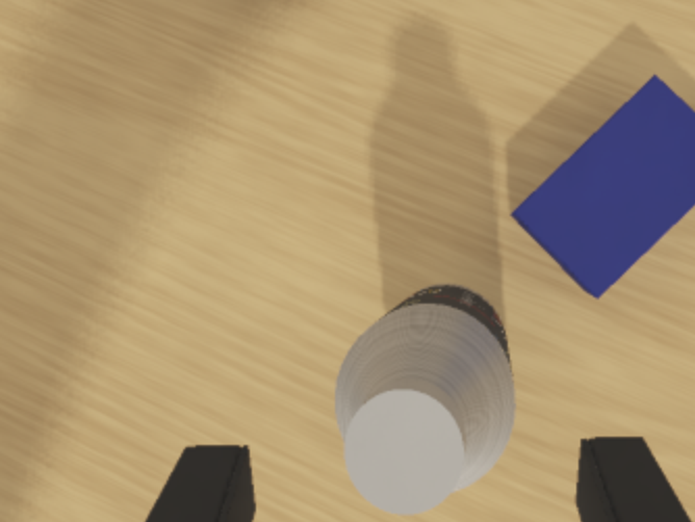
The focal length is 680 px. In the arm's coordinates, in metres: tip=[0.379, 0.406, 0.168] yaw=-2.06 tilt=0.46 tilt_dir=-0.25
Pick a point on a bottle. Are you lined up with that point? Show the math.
Bottle: pixel (413, 414)
Spot straight below the gripper: (445, 379)
Offset right in the image ≈ -0.006 m
Offset up in the image ≈ -0.003 m
Image right, in the arm's axes = (cos(yaw), sin(yaw)) = (cos(-2.06), sin(-2.06)) = (-0.470, -0.883)
Image up, in the arm's axes = (-sin(yaw), cos(yaw)) = (0.883, -0.470)
Move = offset right × image right + offset up × image up = -0.006 × (-0.470, -0.883) + (-0.003) × (0.883, -0.470) = (0.000, 0.007) m
New position = tip + move = (0.379, 0.406) + (0.000, 0.007) = (0.379, 0.413) m
Length of the move = √(0.000² + 0.007²) = 0.007 m
Lined up (within 0.02 m)? 0.007 < 0.02, so yes
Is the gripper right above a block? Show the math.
Block: pixel (625, 188)
Spot straight below the gripper: (445, 379)
Offset right in the image ≈ 0.072 m
Offset up in the image ≈ 0.060 m
Image right, in the arm's axes = (cos(yaw), sin(yaw)) = (cos(-2.06), sin(-2.06)) = (-0.470, -0.883)
Image up, in the arm's axes = (-sin(yaw), cos(yaw)) = (0.883, -0.470)
Move = offset right × image right + offset up × image up = 0.072 × (-0.470, -0.883) + 0.060 × (0.883, -0.470) = (0.019, -0.092) m
New position = tip + move = (0.379, 0.406) + (0.019, -0.092) = (0.398, 0.314) m
Length of the move = √(0.019² + (-0.092)²) = 0.094 m
Lined up (within 0.02 m)? 0.094 ≥ 0.02, so no
